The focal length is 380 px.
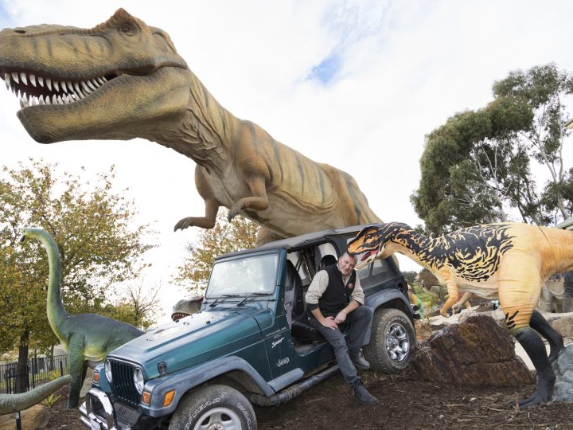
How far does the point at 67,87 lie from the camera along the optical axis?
2.86 meters

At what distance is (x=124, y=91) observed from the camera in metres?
3.04

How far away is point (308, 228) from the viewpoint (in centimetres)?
486

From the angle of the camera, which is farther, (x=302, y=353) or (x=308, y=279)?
(x=308, y=279)

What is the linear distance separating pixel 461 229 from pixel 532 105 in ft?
68.5

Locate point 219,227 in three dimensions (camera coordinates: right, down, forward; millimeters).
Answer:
(-2999, 551, 16740)

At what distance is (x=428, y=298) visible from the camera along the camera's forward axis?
23367mm

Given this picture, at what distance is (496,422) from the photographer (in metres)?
2.91

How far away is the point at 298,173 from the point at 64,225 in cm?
845

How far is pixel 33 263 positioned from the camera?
9.42 meters

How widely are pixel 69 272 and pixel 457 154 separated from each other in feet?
59.2

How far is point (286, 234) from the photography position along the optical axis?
16.0 feet

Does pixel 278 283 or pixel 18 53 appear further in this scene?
pixel 278 283

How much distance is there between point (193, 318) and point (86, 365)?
9.06 feet

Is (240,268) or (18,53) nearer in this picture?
(18,53)

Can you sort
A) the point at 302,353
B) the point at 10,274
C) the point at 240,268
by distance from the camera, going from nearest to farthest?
the point at 302,353, the point at 240,268, the point at 10,274

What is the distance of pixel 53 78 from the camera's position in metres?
2.79

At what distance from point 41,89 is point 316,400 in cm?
389

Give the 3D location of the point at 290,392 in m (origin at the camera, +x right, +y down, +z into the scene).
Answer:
(0.03, 1.57, 3.36)

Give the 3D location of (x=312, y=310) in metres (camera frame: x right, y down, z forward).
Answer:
(0.25, 0.95, 3.74)

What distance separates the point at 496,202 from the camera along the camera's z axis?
61.5 feet

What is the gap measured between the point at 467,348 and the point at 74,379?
5.02 m

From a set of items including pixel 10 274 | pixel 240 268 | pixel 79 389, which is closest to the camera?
pixel 240 268
